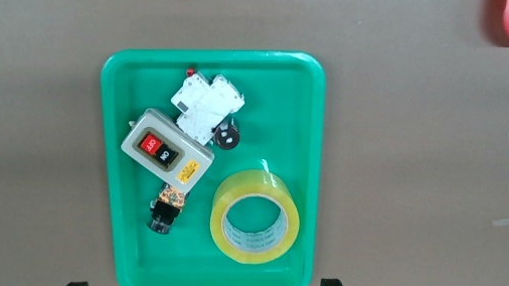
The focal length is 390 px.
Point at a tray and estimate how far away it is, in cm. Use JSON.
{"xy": [180, 264], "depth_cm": 55.0}
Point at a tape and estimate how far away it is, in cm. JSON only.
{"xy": [246, 247], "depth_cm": 50.3}
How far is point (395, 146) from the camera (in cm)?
51.2
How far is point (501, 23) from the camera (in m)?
0.473
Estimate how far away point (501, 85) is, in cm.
49.4
